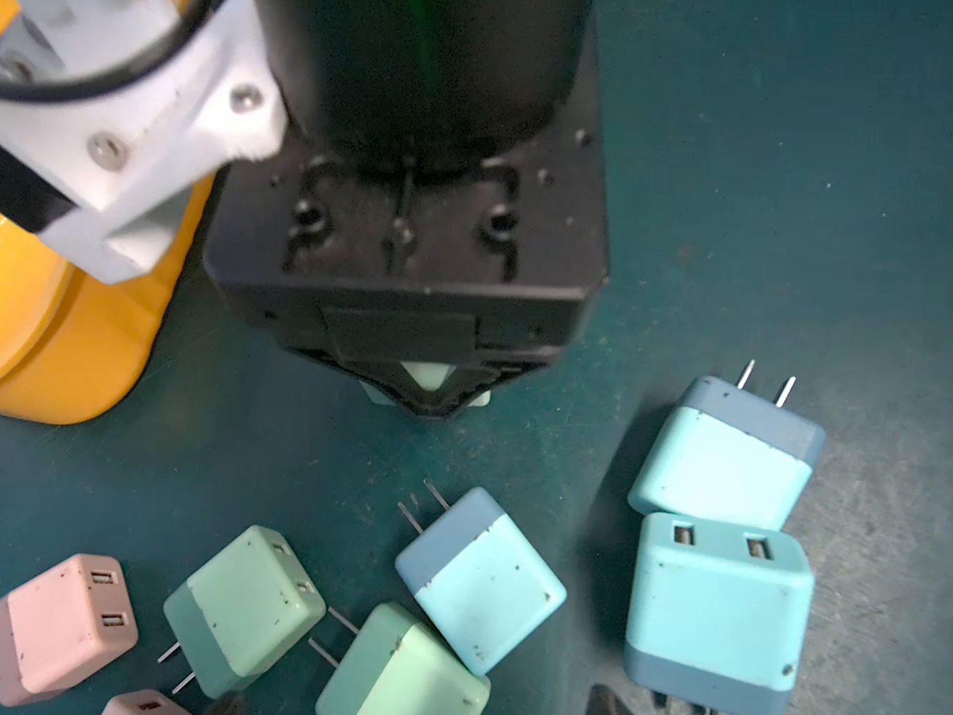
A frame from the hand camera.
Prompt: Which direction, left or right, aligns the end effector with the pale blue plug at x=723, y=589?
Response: Right, judging by the image.

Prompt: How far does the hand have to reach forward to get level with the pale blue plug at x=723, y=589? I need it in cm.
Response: The pale blue plug at x=723, y=589 is 3.0 centimetres ahead.

